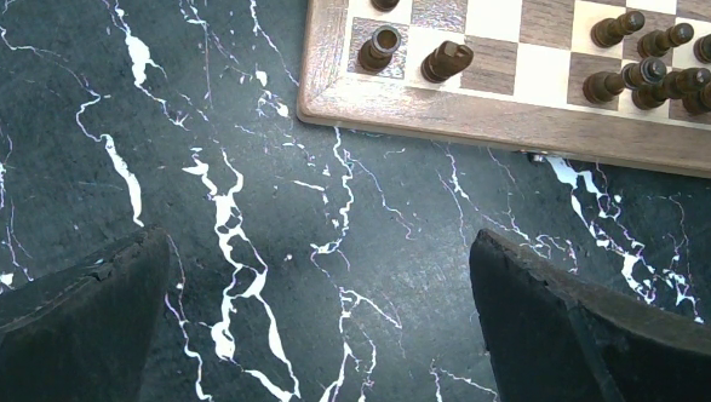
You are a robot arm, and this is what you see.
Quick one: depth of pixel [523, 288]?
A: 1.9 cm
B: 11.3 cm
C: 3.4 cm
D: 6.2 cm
B: 11.3 cm
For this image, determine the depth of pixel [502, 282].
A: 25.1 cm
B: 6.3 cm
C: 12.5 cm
C: 12.5 cm
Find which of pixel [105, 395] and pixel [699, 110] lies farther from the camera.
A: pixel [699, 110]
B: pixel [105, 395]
A: pixel [699, 110]
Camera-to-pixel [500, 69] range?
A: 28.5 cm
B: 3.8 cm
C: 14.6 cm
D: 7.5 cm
A: 28.5 cm
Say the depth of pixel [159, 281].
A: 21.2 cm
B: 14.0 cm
B: 14.0 cm
